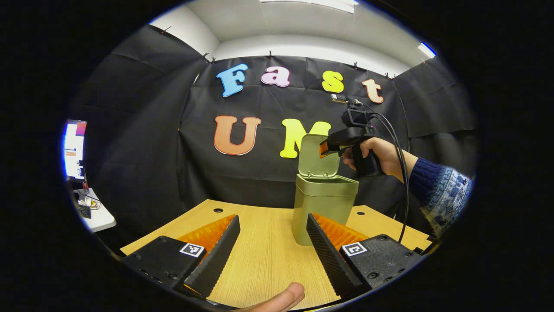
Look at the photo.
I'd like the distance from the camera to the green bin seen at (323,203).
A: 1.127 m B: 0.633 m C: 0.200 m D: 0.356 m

D

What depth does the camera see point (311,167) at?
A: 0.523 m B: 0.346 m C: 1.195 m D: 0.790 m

A

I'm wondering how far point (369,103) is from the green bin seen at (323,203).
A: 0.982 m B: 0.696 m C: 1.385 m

A

